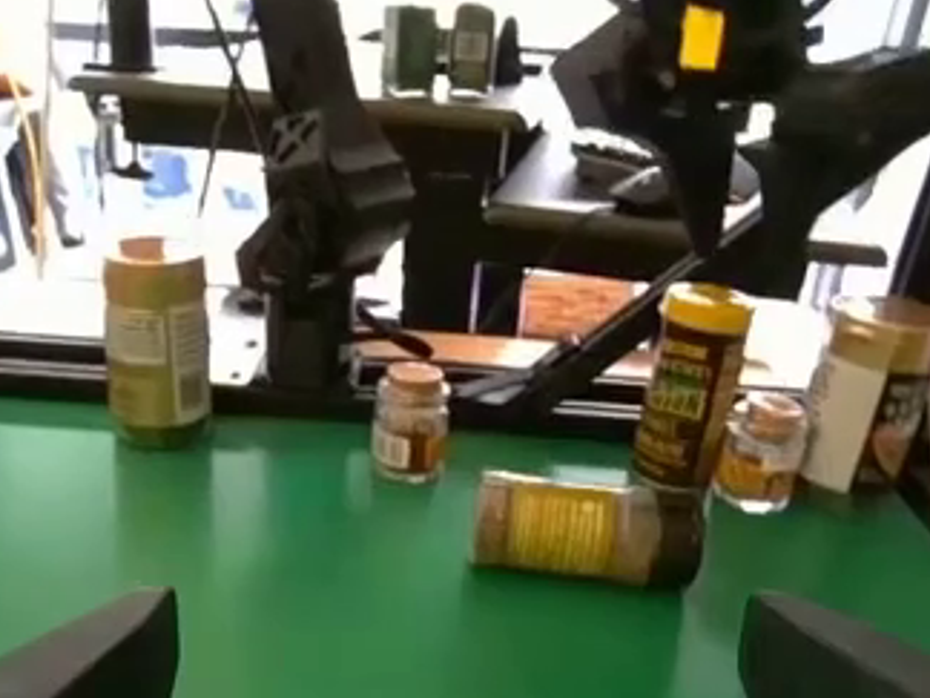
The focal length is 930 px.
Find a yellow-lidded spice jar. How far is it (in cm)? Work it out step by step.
Location: (704, 311)
Edges: (653, 378), (732, 395)
Size in the image = sqrt((732 - 653)^2 + (395 - 378)^2) = 81 px
Physical size: about 4.2 cm
Distance = focal length * physical size / size in the image = 930 * 4.2 / 81 = 48.2 cm
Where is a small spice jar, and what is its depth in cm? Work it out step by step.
Location: (411, 389)
Edges: (410, 363), (410, 481)
Size in the image = 481 - 363 = 118 px
Physical size: about 6.4 cm
Distance = focal length * physical size / size in the image = 930 * 6.4 / 118 = 50.4 cm
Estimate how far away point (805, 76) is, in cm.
38.2
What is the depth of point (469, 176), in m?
0.88
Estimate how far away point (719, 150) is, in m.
0.45
